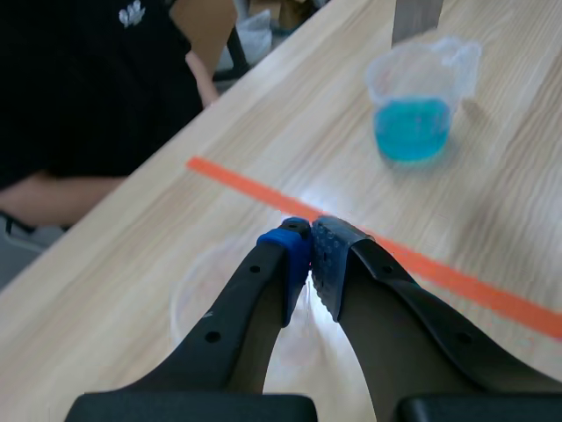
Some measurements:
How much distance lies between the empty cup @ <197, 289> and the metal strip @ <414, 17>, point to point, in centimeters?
26.6 cm
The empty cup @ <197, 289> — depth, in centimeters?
24.9 cm
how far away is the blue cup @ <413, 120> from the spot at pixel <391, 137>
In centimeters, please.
3.4 cm
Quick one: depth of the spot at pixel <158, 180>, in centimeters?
45.4 cm
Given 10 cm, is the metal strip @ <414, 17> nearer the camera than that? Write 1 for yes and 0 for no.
0
